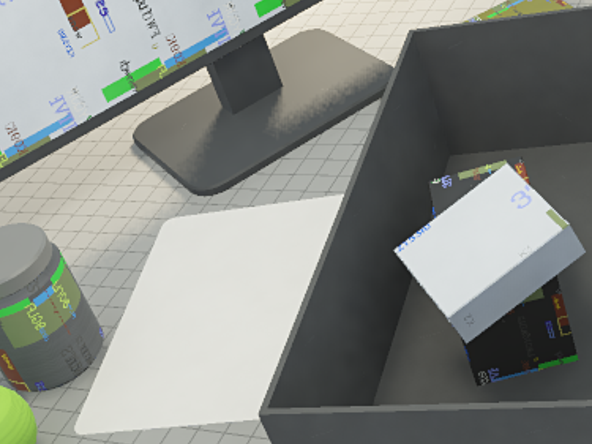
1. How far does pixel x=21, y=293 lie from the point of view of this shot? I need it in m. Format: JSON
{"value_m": 0.947}
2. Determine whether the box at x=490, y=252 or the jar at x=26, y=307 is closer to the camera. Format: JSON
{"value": "box"}
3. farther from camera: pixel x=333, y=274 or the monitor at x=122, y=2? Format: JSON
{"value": "monitor at x=122, y=2"}
